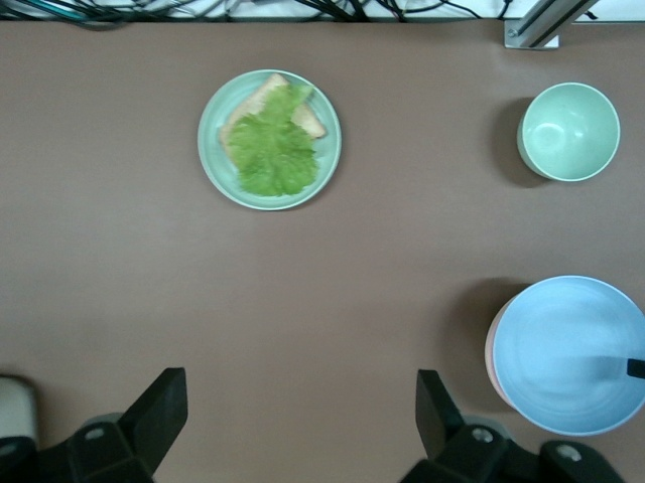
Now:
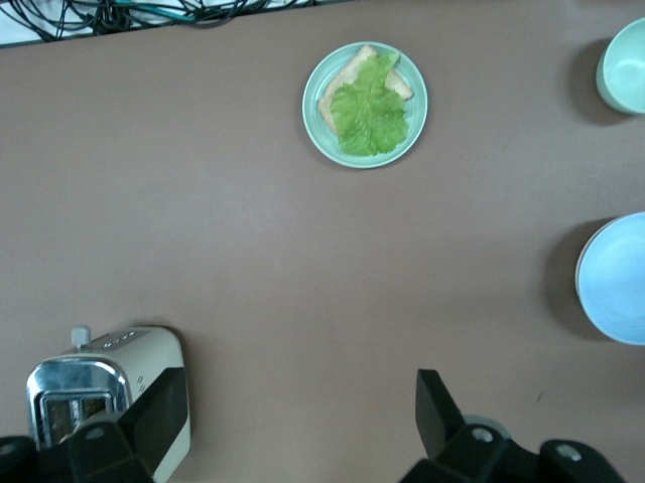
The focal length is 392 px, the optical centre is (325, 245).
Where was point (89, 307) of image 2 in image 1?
out of view
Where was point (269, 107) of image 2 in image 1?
[164, 129]
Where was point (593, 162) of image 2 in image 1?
[510, 224]
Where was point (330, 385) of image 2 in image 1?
[210, 454]
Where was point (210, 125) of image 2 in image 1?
[92, 143]
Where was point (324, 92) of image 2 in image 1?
[227, 119]
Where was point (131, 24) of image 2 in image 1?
[3, 13]
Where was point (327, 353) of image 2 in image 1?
[209, 416]
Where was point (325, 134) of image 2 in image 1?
[224, 167]
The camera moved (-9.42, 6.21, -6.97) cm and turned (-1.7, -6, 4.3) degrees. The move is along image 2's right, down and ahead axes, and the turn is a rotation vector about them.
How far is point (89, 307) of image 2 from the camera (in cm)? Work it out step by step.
In image 1: out of view, so can't triangulate
Depth ≈ 70.6 cm
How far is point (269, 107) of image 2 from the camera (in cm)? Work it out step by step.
In image 1: (164, 129)
Lens distortion: small
Without the rotation = (164, 129) rotated by (1.7, 6, -4.3) degrees = (201, 131)
Disparity in x = 201 - 269 = -68 px
Pixels from centre = 201 - 325 = -124 px
Depth = (focal length * move right - pixels from centre * move ahead) / disparity = (392 * (-9.42) - (-124) * (-6.97)) / (-68) = (-3692.64 - 864.28) / (-68) = -4556.92 / (-68) = 67.0 cm
